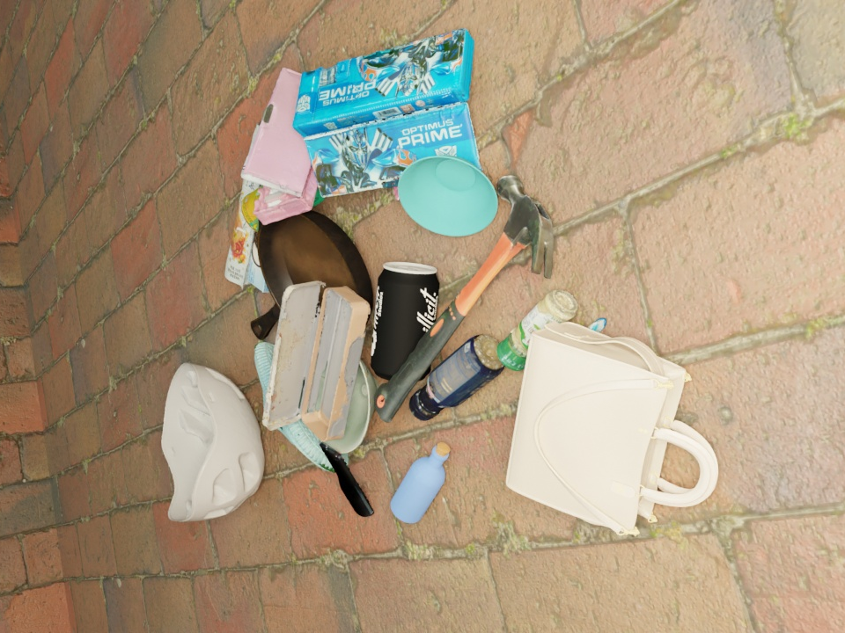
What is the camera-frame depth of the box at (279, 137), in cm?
112.5
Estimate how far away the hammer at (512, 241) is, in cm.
95.1
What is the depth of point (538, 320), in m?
0.879
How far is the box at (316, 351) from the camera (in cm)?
110.1
